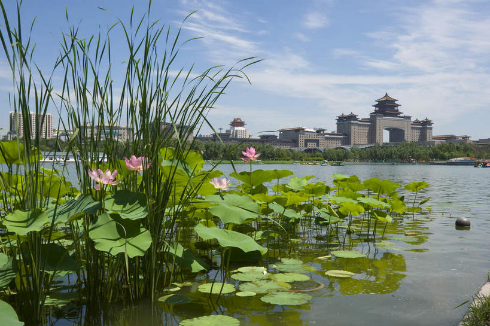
- the lily pad floating on water at pixel (211, 321) max extent: 0.35 m
- size winner the pink lotus flower at pixel (103, 177) or the green leaf at pixel (229, 238): The green leaf
- the green leaf at pixel (229, 238) distance from the lily pad floating on water at pixel (211, 321): 0.59 m
- depth of the pink lotus flower at pixel (103, 177): 3.10 m
